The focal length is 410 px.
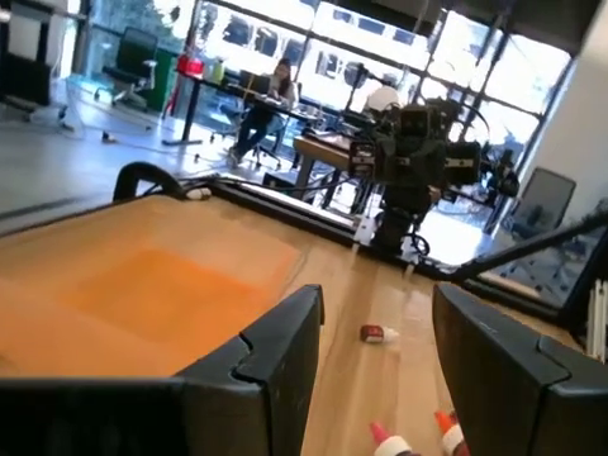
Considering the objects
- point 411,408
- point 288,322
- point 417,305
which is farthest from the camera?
point 417,305

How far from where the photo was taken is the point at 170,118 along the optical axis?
183.15 inches

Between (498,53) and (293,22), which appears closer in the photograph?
(498,53)

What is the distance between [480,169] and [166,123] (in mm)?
4603

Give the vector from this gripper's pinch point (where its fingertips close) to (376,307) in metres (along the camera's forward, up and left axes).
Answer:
(0.456, -0.090, -0.082)

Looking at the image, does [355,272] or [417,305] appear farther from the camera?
[355,272]

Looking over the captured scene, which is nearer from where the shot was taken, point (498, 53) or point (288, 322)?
point (288, 322)

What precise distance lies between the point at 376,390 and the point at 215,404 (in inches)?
15.19

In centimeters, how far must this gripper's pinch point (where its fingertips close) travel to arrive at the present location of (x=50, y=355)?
29.4

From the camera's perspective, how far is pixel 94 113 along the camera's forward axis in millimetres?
4439

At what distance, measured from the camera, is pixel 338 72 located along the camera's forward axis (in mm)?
3874

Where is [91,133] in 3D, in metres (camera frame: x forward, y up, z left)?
(3.875, 0.850, 1.901)

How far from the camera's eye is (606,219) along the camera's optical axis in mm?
638

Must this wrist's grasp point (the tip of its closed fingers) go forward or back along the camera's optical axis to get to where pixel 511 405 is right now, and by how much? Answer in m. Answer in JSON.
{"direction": "back", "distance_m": 0.046}

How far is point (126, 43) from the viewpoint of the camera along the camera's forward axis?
4597 millimetres

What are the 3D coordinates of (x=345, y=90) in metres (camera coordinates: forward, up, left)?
(3.890, 1.306, -0.397)

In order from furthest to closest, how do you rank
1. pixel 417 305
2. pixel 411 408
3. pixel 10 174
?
pixel 10 174
pixel 417 305
pixel 411 408

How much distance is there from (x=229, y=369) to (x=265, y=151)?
4.342 metres

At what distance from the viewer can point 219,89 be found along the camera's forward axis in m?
4.118

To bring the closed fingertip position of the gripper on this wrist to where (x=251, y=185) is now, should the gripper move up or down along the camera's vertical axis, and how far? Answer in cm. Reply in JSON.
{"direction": "up", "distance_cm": 10.9}

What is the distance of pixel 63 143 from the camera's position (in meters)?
3.447

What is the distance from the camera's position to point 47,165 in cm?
293.4

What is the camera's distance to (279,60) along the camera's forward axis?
4.057 metres

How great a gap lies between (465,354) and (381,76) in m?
3.996

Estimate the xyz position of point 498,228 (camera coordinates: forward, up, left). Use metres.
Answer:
(3.636, -0.005, -1.796)

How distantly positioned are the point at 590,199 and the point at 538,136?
749 millimetres

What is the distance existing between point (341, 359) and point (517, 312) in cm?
44.7
